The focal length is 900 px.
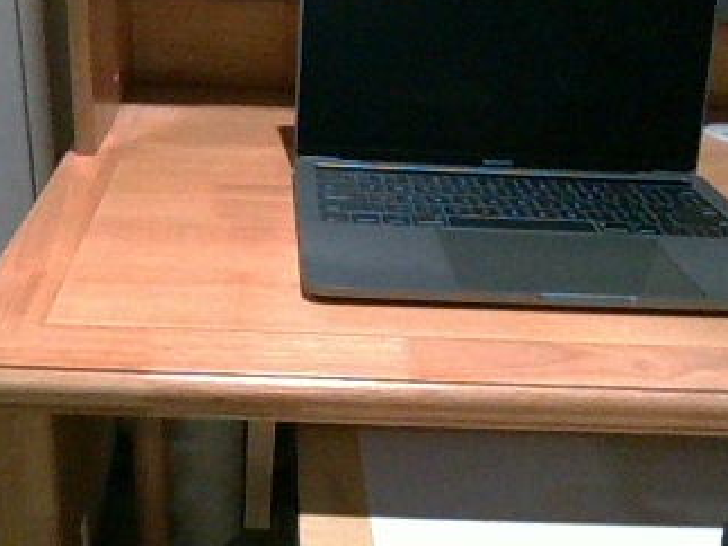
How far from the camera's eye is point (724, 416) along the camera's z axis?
39.3 cm

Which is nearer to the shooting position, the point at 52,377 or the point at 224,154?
the point at 52,377

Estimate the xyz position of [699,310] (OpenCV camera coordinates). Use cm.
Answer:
(16.9, 2.0, 47.2)

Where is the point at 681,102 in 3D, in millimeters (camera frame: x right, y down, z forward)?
(219, -117, 655)

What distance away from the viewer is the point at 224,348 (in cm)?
39.8

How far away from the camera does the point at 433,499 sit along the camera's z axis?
1.328 feet

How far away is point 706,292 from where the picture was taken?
18.69 inches

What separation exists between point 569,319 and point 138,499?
626mm

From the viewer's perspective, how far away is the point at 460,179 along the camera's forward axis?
599 mm

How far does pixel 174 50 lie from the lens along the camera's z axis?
0.77m

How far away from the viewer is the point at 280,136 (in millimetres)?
669

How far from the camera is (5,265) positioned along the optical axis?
0.45 metres

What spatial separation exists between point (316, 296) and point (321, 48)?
228 mm

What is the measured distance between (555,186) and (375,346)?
9.69 inches

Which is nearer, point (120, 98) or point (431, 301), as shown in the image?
point (431, 301)

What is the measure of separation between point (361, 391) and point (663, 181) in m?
0.34

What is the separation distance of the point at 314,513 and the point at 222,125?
1.197 ft

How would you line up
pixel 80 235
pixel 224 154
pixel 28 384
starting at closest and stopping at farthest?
pixel 28 384 < pixel 80 235 < pixel 224 154

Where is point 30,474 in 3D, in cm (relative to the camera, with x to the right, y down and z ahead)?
(-15.5, 9.3, 40.0)

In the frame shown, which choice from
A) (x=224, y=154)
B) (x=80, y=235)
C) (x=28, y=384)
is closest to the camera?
(x=28, y=384)

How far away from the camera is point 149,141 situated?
0.62 metres

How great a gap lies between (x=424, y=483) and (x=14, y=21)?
18.14 inches

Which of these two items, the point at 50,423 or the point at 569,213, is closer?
the point at 50,423
